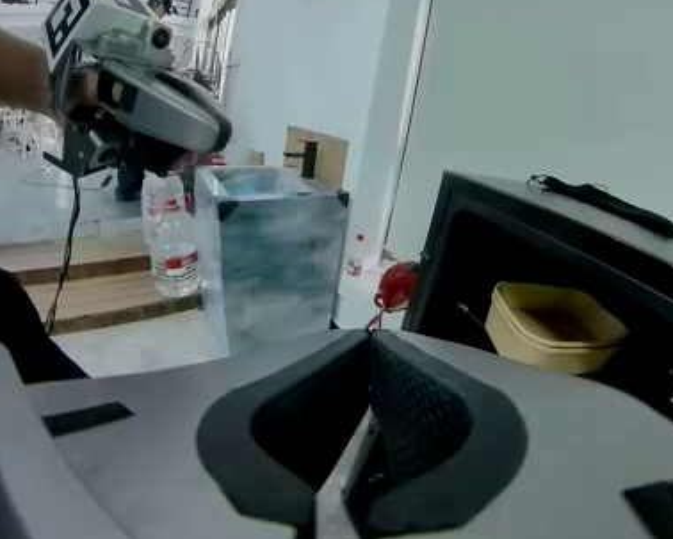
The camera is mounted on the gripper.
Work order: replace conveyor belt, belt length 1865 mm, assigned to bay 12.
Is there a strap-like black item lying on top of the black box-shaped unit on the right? Yes, there is.
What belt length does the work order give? The work order gives a belt length of 1865 mm.
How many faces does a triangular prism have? A triangular prism has five faces.
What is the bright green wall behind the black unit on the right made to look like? It isn't bright green; it's a plain pale grey-white wall.
Let me know the depth of the surface at <189, 141>. [cm] Reply in plain English. The estimated depth of the surface at <189, 141> from the camera is 16.3 cm.
Let me know the depth of the surface at <599, 88>. [cm] Reply in plain English. The image puts the surface at <599, 88> at a depth of 45.1 cm.
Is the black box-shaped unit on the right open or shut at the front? Open.
The tan container @ <558, 324> is how far from the camera (cm)? Reply in plain English. The camera sees the tan container @ <558, 324> at a depth of 30.2 cm.
